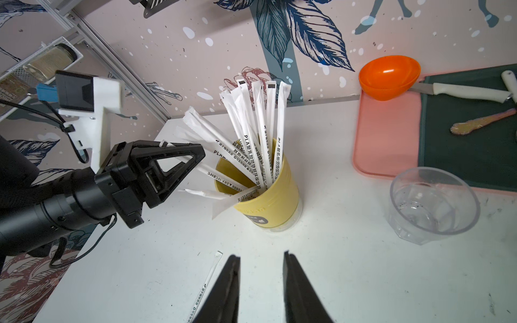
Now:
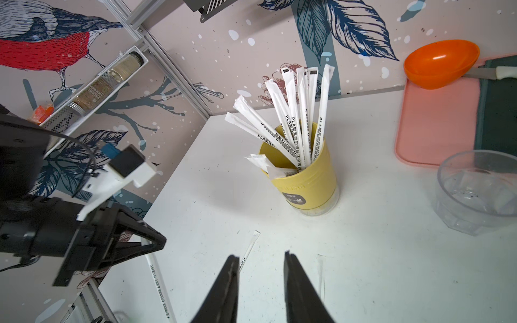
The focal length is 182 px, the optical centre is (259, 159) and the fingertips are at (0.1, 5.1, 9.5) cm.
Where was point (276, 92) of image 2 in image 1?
[233, 106]
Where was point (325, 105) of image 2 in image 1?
[282, 122]
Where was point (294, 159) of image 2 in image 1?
[253, 177]
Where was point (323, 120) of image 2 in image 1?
[282, 139]
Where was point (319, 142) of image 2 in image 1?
[279, 162]
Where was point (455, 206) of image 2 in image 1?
[404, 222]
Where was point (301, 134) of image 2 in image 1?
[260, 151]
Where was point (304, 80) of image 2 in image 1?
[260, 95]
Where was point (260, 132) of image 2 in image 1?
[216, 148]
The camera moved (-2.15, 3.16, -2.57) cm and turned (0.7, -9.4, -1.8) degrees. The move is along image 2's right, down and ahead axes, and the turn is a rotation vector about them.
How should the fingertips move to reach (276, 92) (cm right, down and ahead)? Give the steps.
In image 1: (233, 106)
Lens distortion: small, but non-square pixels can throw off triangulation
Estimated depth ≈ 31.1 cm
Right of the camera ≈ 2.9 cm
Down from the camera ≈ -10.6 cm
From the fingertips = (right, down, depth) − fingertips = (2.9, -10.6, 31.1) − (0.1, 5.1, 9.5) = (2.8, -15.7, 21.6) cm
Would the fingertips close on that exact spot? no
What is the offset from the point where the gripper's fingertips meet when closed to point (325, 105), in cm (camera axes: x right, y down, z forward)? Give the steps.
In image 1: (282, 122)
Lens distortion: small
Without the rotation = (282, 122) rotated by (-0.7, 9.4, 1.8) degrees = (314, 124)
Shift in y = 124 − 105 = 19 px
Pixels from centre = 124 − 159 = -35 px
Depth = (focal length × move down − pixels from centre × move ahead) ÷ shift = (182 × 3.16 − (-35) × (-2.57)) ÷ 19 = (575.12 − 89.95) ÷ 19 = 485.17 ÷ 19 = 25.5 cm
Right of the camera ≈ 9.2 cm
Down from the camera ≈ -7.1 cm
From the fingertips = (right, down, depth) − fingertips = (9.2, -7.1, 25.5) − (0.1, 5.1, 9.5) = (9.1, -12.2, 16.0) cm
Would the fingertips close on that exact spot? no
